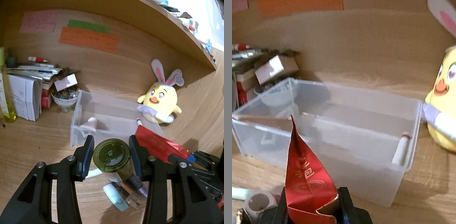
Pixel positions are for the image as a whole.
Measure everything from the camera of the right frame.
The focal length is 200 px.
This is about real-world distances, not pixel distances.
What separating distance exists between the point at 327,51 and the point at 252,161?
281mm

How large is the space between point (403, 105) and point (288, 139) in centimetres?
19.3

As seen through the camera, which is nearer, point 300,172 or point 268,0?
point 300,172

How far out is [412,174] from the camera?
0.26m

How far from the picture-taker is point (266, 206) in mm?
198

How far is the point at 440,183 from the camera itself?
0.25 m

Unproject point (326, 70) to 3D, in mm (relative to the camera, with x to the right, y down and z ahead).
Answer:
(-38, -96, 448)

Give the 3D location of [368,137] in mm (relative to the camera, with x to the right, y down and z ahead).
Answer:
(42, 44, 336)

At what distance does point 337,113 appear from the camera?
0.38 m

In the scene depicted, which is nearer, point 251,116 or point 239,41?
point 251,116

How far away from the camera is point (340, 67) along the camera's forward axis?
43.6cm

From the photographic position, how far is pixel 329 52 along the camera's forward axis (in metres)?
0.43

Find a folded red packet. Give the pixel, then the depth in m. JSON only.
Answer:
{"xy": [308, 188], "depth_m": 0.094}

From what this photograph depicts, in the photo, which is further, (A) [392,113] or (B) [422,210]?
(A) [392,113]

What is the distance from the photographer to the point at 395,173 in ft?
0.60

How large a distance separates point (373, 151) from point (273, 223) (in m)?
0.25

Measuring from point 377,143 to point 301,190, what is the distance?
0.808 ft

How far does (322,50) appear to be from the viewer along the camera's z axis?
1.403ft
